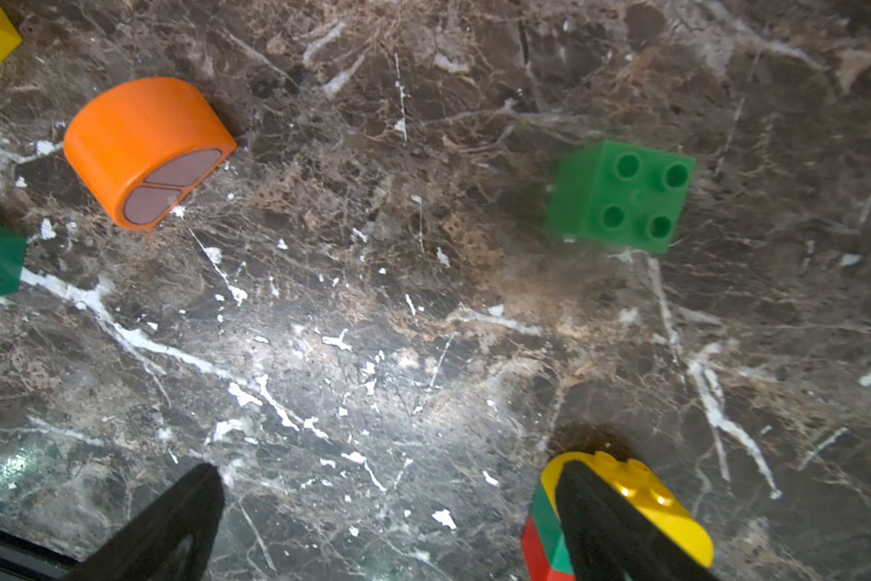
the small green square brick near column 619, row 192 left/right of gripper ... right
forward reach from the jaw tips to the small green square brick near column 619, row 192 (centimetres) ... 6.0
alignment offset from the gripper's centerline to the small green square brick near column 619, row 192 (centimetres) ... 7.9 to the right and 5.9 up
